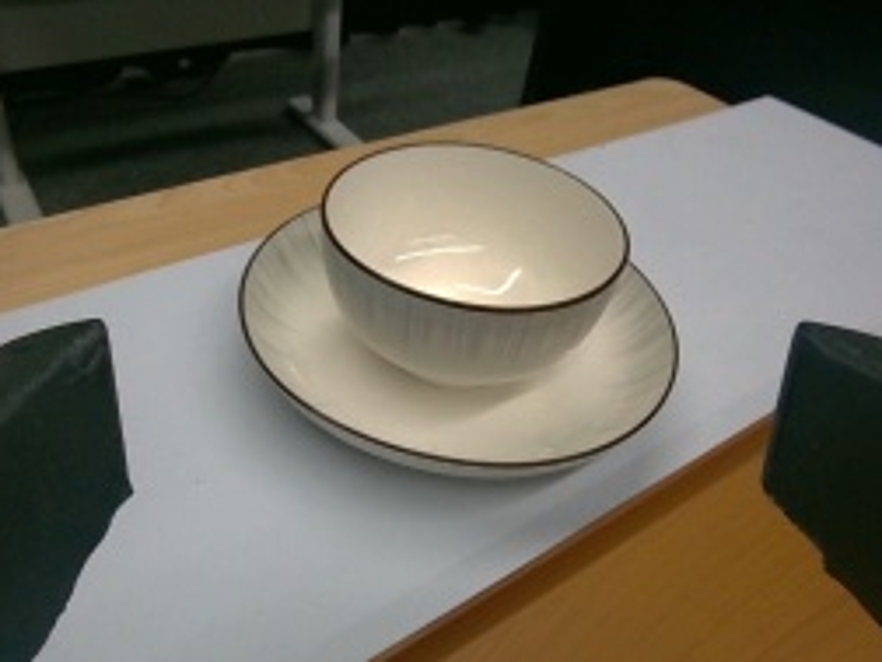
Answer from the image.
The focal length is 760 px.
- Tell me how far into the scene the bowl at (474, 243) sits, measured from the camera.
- About 13.6 inches
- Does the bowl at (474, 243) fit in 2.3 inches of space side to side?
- No
